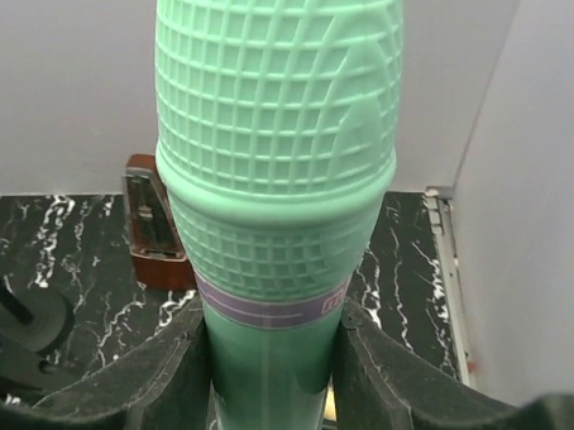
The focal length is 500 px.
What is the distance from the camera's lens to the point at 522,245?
0.520m

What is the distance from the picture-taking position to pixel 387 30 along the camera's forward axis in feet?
0.245

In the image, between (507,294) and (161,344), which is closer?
(161,344)

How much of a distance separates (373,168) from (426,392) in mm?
37

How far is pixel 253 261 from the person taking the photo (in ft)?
0.293

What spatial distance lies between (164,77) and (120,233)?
73.1 cm

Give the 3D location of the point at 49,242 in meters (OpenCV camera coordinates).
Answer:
(-0.369, 0.042, 0.761)

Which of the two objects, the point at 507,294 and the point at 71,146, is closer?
the point at 507,294

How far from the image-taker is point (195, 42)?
0.072m

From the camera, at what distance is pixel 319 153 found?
0.255 ft

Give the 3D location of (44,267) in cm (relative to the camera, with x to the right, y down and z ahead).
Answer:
(-36.4, 7.9, 73.2)

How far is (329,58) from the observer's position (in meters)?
0.071

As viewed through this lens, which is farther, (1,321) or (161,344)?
(1,321)

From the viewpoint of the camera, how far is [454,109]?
2.235 feet

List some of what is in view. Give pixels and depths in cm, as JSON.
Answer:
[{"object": "microphone", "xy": [276, 161], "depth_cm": 7.7}]

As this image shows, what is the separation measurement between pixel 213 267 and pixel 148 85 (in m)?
0.618

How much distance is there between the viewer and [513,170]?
0.553 meters

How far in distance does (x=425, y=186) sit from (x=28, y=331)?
2.053ft
